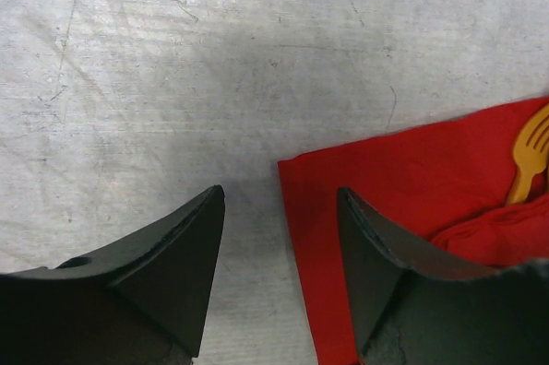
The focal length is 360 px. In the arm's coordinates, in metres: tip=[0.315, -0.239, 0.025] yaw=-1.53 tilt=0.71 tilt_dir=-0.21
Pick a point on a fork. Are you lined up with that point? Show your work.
Fork: pixel (538, 140)
Going straight down, the gripper lands at: (277, 186)
Error right in the picture ~ 0.126 m
Error up in the picture ~ 0.018 m
Picture right, in the arm's axes = (cos(yaw), sin(yaw)) = (cos(-1.53), sin(-1.53)) = (0.041, -0.999)
Picture up, in the arm's axes = (-sin(yaw), cos(yaw)) = (0.999, 0.041)
Move = error right * picture right + error up * picture up = 0.126 * (0.041, -0.999) + 0.018 * (0.999, 0.041) = (0.023, -0.125) m
New position = tip + move = (0.315, -0.239) + (0.023, -0.125) = (0.338, -0.364) m
Length of the move = sqrt(0.023**2 + (-0.125)**2) = 0.127 m
Lined up (within 0.02 m)? 0.127 >= 0.02, so no
